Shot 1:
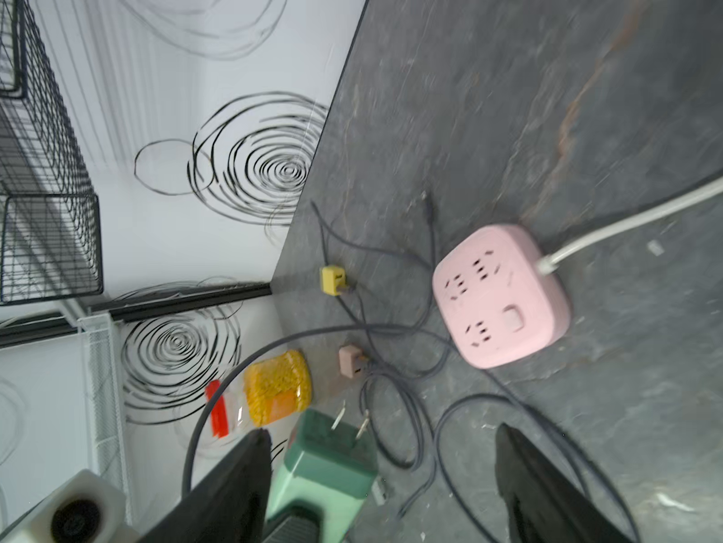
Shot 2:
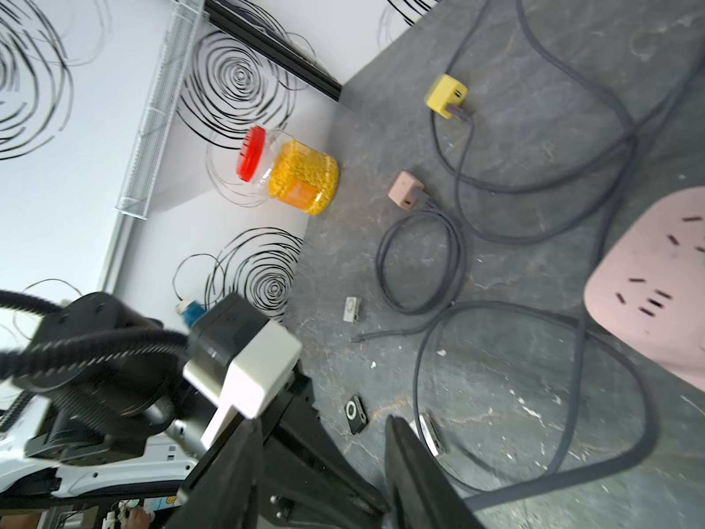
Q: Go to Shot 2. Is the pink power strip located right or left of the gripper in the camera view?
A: right
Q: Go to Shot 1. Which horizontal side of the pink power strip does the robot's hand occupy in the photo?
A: left
